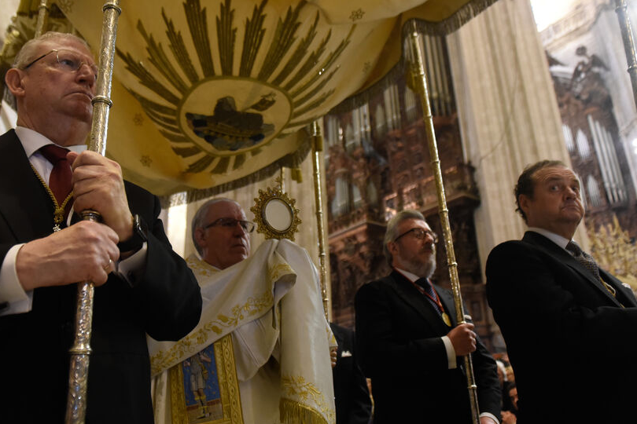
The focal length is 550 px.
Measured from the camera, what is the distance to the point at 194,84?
9.12 ft

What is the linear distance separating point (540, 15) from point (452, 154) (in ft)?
19.7

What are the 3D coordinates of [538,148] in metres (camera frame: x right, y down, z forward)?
(3.20, -0.92, 8.27)

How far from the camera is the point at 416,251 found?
2.75 metres

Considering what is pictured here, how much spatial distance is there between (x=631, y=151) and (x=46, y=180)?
39.9 feet

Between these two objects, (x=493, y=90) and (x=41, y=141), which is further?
(x=493, y=90)

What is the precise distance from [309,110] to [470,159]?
7161 mm

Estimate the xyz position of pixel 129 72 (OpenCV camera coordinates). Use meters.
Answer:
(-0.96, -0.71, 2.78)

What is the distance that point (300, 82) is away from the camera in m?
2.86

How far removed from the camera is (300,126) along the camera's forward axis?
3238 millimetres

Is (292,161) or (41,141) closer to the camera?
(41,141)

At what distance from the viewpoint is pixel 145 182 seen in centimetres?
363

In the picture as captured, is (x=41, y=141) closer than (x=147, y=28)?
Yes

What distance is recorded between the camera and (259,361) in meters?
2.04

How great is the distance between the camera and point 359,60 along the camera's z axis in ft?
10.1

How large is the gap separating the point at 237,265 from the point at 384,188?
9992mm

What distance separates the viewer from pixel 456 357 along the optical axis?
7.71 ft

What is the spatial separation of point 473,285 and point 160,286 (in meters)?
8.66

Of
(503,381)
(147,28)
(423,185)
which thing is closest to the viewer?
(147,28)

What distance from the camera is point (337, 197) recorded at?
1234 cm

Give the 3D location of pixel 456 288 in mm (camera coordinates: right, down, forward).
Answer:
(629, 351, 2561)

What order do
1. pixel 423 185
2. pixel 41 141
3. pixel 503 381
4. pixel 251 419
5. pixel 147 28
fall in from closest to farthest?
pixel 41 141 → pixel 251 419 → pixel 147 28 → pixel 503 381 → pixel 423 185

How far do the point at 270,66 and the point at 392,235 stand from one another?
3.44 ft
